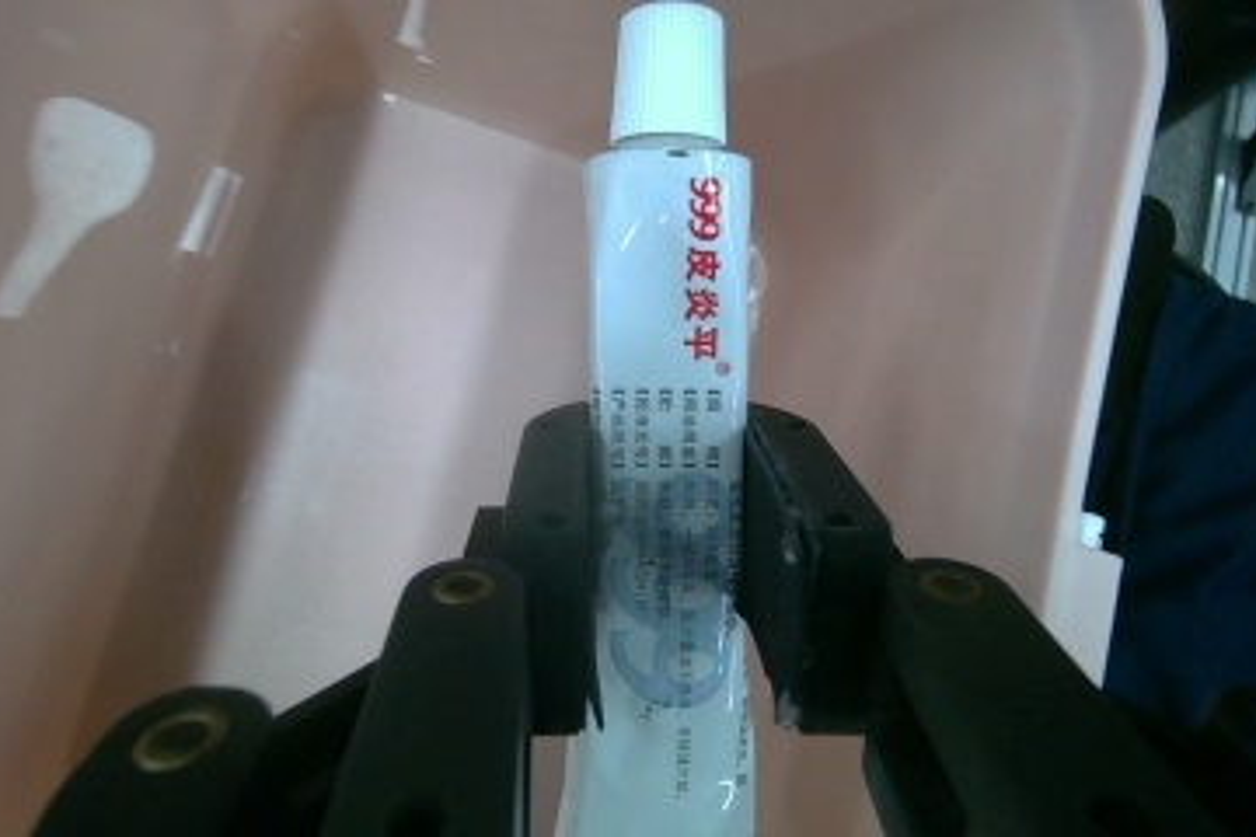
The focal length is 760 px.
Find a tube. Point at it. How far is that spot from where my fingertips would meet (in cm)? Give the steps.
Where the fingertips would meet: pixel (658, 469), depth ~ 11.4 cm
Tube: pixel (668, 350), depth ~ 9.6 cm
Forward = object depth - fingertip depth = 9.6 - 11.4 = -1.8 cm
Right of the fingertips ~ 0.0 cm
Down from the fingertips ~ -1.6 cm
Distance = sqrt(forward**2 + right**2 + down**2) = sqrt((-1.8)**2 + 0.0**2 + (-1.6)**2) = 2.4 cm
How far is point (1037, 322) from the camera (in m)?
0.11
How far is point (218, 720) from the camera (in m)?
0.06
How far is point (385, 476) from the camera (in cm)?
20.5
